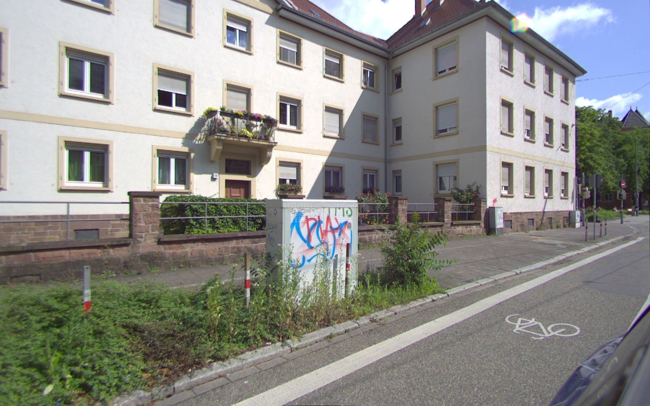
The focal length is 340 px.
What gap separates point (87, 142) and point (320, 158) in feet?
32.2

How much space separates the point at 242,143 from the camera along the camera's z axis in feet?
47.2

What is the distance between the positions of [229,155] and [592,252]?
13778mm

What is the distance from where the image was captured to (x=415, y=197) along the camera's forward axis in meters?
18.8

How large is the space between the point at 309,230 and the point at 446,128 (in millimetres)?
18385

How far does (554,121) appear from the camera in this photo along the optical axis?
20.5 metres

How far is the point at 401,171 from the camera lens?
65.2 ft

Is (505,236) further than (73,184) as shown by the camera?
Yes

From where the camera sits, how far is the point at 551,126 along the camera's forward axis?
2049 cm

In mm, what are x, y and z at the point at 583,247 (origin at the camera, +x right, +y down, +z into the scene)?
(9609, 1703, 12296)

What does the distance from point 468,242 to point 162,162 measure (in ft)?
39.2

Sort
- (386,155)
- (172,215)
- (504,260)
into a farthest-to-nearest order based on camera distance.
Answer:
(386,155) → (504,260) → (172,215)

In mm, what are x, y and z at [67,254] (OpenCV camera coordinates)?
(-4620, 977, 6131)

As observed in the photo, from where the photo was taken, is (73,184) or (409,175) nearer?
(73,184)

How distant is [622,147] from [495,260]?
57.6 metres

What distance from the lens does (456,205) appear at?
55.0 ft

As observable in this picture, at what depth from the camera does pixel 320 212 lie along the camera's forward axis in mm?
4946

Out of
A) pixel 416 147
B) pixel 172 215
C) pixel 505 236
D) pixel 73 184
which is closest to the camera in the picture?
pixel 172 215

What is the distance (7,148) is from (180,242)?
734cm

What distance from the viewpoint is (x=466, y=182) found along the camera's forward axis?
53.8ft

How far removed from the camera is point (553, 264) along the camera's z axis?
899cm

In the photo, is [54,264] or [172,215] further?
[172,215]

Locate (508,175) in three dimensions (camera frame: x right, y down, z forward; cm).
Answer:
(950, -115, 1702)
